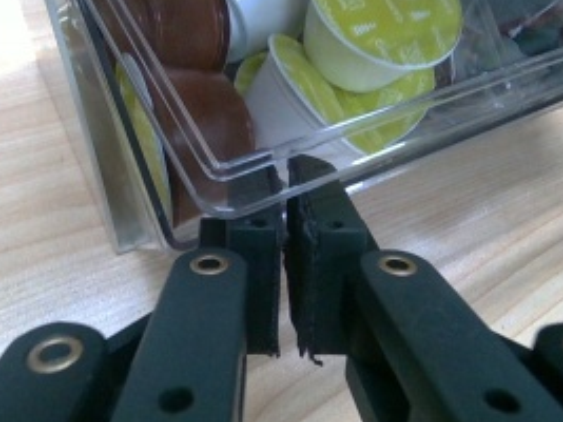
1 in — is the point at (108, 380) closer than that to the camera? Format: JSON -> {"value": false}
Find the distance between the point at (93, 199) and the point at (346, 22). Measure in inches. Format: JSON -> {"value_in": 5.0}
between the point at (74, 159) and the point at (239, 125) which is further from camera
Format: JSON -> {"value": "point at (74, 159)"}
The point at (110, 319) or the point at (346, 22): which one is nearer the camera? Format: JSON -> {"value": "point at (346, 22)"}
